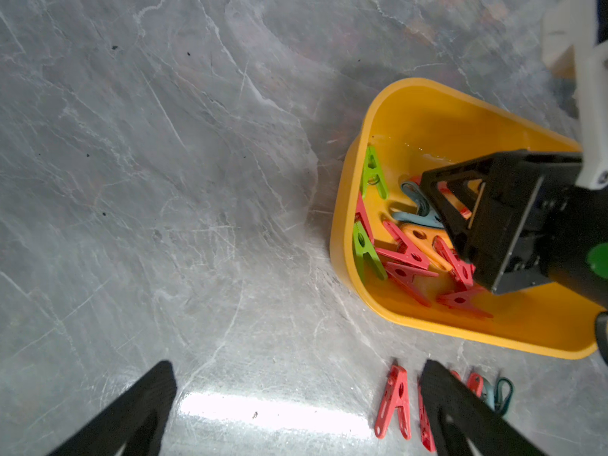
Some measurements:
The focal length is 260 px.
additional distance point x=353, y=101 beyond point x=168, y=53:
4 cm
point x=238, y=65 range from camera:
22 cm
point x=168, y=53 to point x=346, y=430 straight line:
33 cm
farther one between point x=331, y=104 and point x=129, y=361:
point x=331, y=104
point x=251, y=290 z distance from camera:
21 cm
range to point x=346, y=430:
22 cm
